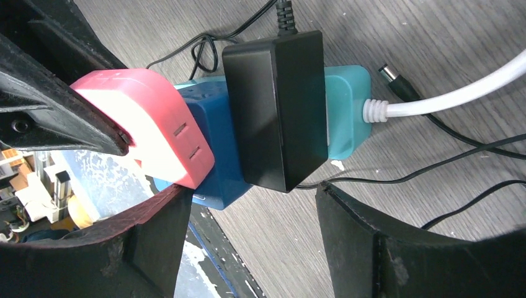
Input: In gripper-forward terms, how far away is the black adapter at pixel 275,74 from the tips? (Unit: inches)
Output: Estimated 0.5in.
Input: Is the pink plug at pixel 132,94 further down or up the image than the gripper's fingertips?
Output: In the image, the pink plug at pixel 132,94 appears further up.
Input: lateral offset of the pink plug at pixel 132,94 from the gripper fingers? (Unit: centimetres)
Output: Probably 4.1cm left.
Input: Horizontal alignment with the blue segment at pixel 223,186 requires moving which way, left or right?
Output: That's left.
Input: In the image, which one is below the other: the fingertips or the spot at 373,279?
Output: In the image, the spot at 373,279 is below the fingertips.
